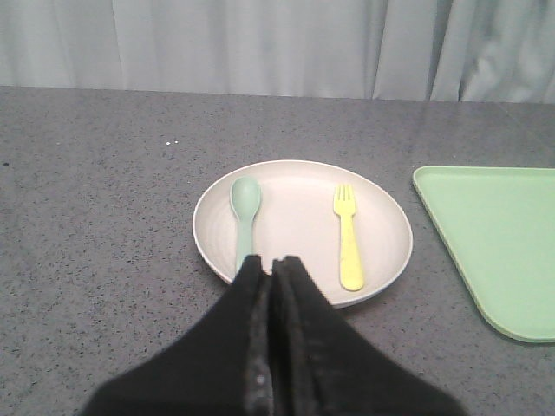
- Give the depth of point x=443, y=351 relative to the camera. Report lengths in centimeters.
- Approximately 35.2 centimetres.
- Compared with point x=170, y=194, is point x=145, y=269 closer to the camera? Yes or no?
- Yes.
- I need the actual distance from point x=507, y=304 to point x=170, y=194, not the on-screen one. Report lengths in centimeters.
- About 37.1 centimetres, straight-line.
- How far does point x=497, y=100 lie from the point of view of this shot? Report lengths in centimeters.
- Approximately 79.0 centimetres.
- How far is point x=507, y=304 from me, looking through this camera? Report lengths in centimeters.
- Close to 39.3 centimetres.
- Tell me if point x=43, y=129 is beyond 100 centimetres from the camera. Yes or no?
- No.
- what is distance of point x=143, y=289 to the camera
Report lengths in centimeters.
- 38.8 centimetres.
- I want to know how far point x=145, y=269 is from point x=443, y=351. Report lengths in centimeters.
- It comes to 27.5 centimetres.
